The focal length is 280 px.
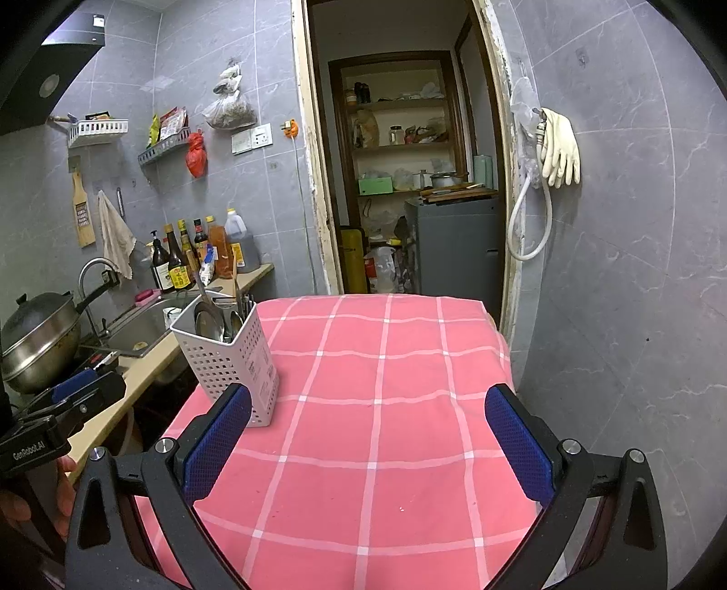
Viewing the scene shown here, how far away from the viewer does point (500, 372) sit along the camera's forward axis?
0.382m

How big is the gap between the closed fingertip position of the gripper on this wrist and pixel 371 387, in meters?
0.277

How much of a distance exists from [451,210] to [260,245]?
883 millimetres

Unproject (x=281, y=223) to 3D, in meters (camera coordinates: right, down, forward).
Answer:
(-0.321, -0.312, 0.995)

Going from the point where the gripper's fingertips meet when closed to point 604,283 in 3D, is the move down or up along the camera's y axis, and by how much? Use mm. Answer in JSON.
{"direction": "up", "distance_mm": 96}

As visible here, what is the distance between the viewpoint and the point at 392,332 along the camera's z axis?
0.513 meters

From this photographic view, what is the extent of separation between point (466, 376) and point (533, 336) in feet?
2.869

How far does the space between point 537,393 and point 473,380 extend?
87.4 centimetres

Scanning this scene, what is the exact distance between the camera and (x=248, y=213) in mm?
983

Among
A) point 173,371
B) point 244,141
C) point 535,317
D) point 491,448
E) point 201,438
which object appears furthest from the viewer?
point 535,317

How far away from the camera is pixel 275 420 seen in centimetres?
34.7

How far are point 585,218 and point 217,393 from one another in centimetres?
93.5

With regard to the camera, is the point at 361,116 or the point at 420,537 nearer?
the point at 420,537

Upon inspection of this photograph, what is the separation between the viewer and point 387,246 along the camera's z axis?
222.9cm

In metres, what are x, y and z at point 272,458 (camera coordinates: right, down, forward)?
(-0.113, 0.184, 0.290)

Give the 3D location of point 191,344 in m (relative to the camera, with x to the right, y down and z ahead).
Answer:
(-0.198, 0.043, 0.273)

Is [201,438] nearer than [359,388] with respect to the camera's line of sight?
Yes

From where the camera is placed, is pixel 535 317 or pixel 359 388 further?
pixel 535 317

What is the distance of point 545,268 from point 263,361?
1001 millimetres

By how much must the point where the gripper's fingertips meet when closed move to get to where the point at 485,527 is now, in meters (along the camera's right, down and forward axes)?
(0.112, 0.173, 0.055)

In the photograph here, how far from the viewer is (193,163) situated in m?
0.825

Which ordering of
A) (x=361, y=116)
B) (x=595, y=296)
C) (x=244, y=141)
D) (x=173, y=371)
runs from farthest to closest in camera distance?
(x=361, y=116), (x=244, y=141), (x=173, y=371), (x=595, y=296)

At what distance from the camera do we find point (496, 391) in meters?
0.100

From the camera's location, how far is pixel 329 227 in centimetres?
101.2

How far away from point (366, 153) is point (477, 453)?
7.420 ft

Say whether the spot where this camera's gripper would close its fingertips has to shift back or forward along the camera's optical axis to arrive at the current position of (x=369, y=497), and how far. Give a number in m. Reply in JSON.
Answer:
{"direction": "forward", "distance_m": 0.109}

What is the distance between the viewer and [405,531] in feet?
0.651
